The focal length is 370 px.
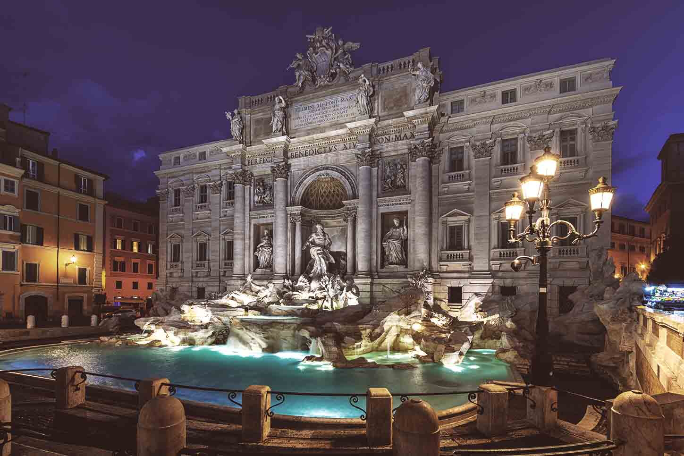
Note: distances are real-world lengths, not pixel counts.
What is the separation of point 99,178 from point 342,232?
21.6 metres

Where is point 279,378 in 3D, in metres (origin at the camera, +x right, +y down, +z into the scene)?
(-1.97, 4.72, 11.67)

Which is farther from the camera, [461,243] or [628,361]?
[461,243]

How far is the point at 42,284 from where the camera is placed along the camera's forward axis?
1040 inches

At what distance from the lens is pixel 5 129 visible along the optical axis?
2669 centimetres

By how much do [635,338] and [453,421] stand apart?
9132mm

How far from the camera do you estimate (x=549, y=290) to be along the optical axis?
1934 cm

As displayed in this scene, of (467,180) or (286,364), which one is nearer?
(286,364)

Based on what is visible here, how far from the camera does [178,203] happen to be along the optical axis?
31.2 m

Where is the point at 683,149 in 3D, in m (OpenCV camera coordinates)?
(29.47, -6.78, 32.06)

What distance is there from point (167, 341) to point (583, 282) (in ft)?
67.6

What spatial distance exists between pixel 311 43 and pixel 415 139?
10.3 m

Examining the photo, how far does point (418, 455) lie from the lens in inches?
160

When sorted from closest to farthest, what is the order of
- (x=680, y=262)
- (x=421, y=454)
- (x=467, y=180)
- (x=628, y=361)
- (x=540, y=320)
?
1. (x=421, y=454)
2. (x=540, y=320)
3. (x=628, y=361)
4. (x=467, y=180)
5. (x=680, y=262)

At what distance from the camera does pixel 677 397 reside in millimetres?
5406

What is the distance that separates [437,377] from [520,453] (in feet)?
24.5

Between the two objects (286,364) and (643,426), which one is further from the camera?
(286,364)

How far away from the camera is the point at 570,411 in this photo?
29.9ft

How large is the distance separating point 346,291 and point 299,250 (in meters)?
5.80

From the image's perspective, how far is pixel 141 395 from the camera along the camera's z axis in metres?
6.80

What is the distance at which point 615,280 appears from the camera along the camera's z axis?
17.0m

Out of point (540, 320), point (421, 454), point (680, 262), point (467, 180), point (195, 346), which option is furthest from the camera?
point (680, 262)

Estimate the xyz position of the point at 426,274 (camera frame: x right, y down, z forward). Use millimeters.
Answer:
(4651, 2600, 20578)
